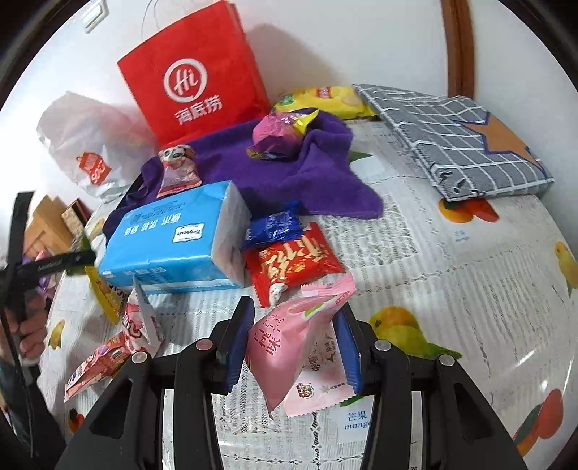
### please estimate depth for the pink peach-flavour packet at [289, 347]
8.2 cm

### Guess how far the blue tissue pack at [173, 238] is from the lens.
15.7 cm

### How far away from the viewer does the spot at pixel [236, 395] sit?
12.9 cm

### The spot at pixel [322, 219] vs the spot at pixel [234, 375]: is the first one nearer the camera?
Nope

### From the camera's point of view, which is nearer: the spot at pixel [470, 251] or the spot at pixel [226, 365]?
The spot at pixel [226, 365]

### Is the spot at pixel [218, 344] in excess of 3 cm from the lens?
Yep

